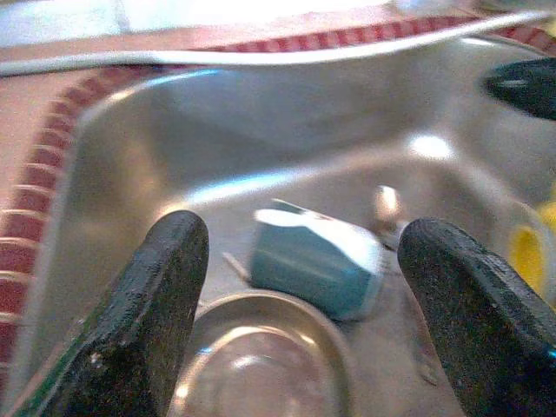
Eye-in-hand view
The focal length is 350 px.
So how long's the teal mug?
It comes to about 10.0 centimetres.
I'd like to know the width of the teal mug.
Probably around 6.7 centimetres.
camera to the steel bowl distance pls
About 24.9 centimetres from the camera.
